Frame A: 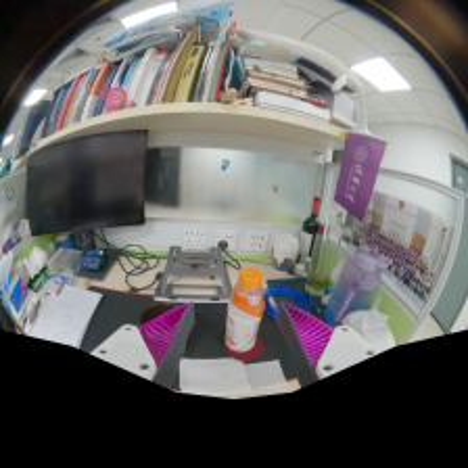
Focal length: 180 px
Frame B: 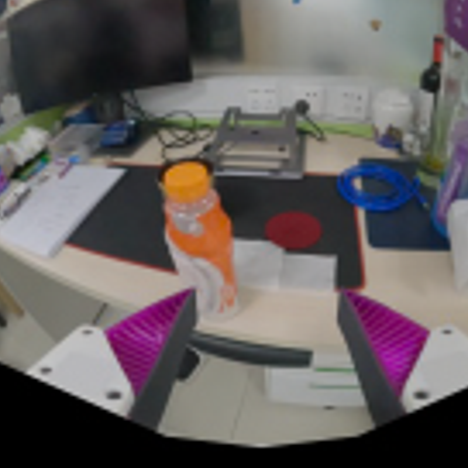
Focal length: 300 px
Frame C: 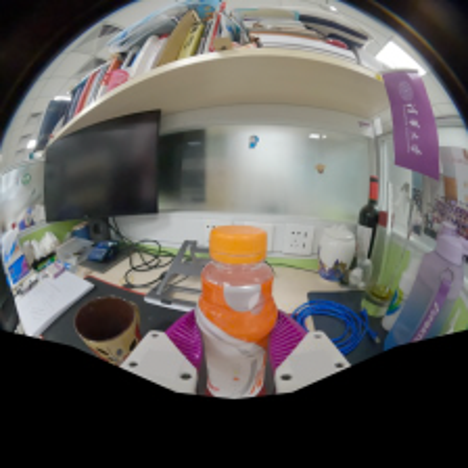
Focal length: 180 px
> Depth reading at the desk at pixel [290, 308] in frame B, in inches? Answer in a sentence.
From the lens, the desk at pixel [290, 308] in frame B is about 15.1 inches away.
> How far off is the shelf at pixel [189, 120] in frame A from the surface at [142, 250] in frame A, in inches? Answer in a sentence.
The shelf at pixel [189, 120] in frame A lies at a distance from the surface at [142, 250] in frame A of about 19.3 inches.
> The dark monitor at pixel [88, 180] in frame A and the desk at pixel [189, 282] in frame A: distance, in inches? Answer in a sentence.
The 3D distance between the dark monitor at pixel [88, 180] in frame A and the desk at pixel [189, 282] in frame A comes to 18.5 inches.
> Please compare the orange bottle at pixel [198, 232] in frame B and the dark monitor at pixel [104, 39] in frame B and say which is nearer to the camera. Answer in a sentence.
Out of the orange bottle at pixel [198, 232] in frame B and the dark monitor at pixel [104, 39] in frame B, closest to the camera is the orange bottle.
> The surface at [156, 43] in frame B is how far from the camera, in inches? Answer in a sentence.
Judging by eye, the surface at [156, 43] in frame B is 23.8 inches from the camera.
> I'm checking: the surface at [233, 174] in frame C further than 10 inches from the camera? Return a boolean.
True
